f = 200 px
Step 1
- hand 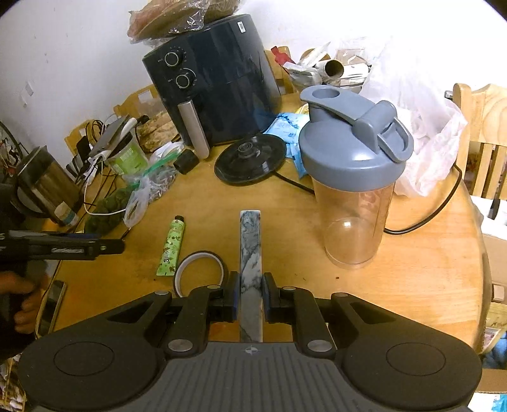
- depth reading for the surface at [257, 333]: 0.099 meters
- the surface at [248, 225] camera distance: 0.133 meters
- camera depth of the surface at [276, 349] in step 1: 0.050 meters
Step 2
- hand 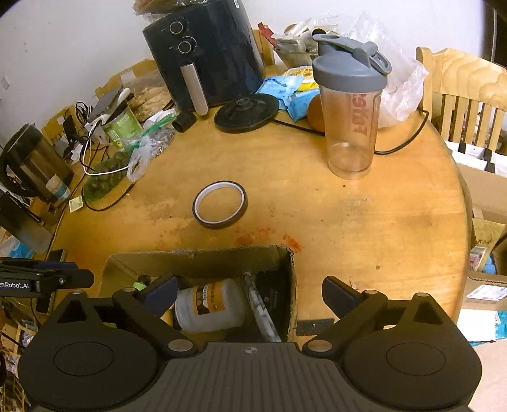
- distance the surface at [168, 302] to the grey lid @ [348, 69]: 0.234 meters
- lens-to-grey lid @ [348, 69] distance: 0.126 meters
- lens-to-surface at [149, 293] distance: 0.087 meters
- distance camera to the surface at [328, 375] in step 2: 0.038 meters
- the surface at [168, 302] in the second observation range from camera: 0.104 meters
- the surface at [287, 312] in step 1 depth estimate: 0.081 meters
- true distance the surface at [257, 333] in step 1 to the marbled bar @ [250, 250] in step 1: 0.052 meters
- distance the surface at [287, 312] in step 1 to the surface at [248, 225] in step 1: 0.067 meters
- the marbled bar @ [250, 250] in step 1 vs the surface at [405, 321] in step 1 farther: the marbled bar @ [250, 250] in step 1
